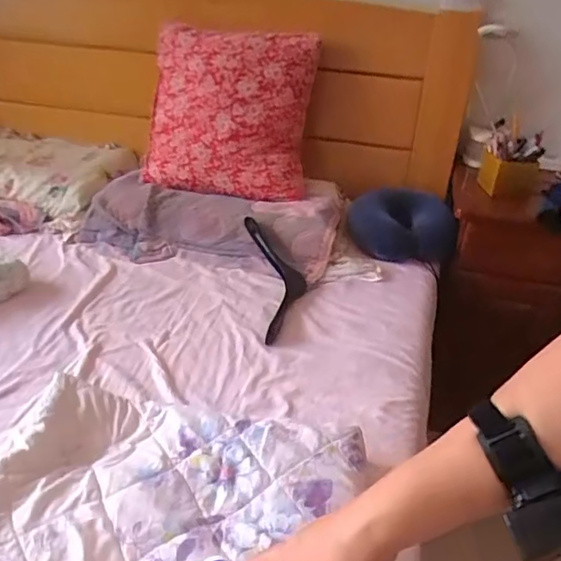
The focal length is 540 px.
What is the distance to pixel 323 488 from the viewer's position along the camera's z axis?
70.4cm

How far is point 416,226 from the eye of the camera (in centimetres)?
153.0

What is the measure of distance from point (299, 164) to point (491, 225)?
562 millimetres

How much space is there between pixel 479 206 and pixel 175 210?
0.84 meters

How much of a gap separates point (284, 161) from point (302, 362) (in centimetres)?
67.3

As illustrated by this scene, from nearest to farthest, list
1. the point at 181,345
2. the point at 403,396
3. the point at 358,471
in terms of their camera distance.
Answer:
the point at 358,471
the point at 403,396
the point at 181,345

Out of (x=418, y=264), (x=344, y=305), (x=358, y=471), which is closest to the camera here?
(x=358, y=471)

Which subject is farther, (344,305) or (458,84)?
(458,84)

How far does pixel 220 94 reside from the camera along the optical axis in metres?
1.51

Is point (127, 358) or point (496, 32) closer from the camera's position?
point (127, 358)

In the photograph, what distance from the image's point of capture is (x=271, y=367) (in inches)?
40.28

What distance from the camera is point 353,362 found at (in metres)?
1.05

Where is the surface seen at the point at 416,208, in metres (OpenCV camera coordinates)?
(0.389, -0.205, 1.538)

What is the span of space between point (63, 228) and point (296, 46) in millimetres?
827

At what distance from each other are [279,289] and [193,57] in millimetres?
782

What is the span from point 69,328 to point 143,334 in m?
0.16

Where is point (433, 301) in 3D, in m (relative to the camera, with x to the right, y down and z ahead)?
(0.360, 0.050, 1.272)

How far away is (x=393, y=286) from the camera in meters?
1.29

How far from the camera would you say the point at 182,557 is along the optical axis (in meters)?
0.63

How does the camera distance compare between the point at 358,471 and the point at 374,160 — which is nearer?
the point at 358,471

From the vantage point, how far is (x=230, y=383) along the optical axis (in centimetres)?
101.6

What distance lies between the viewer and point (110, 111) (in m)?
2.00

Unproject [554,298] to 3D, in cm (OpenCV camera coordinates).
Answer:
(65.3, 4.4, 128.5)
